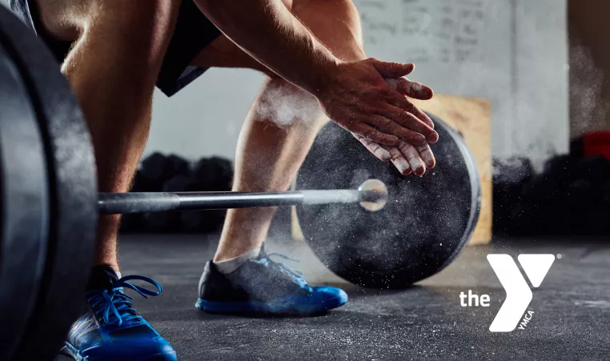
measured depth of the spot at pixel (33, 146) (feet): 3.7
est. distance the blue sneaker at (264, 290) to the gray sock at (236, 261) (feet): 0.3
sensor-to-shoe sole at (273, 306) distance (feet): 5.9
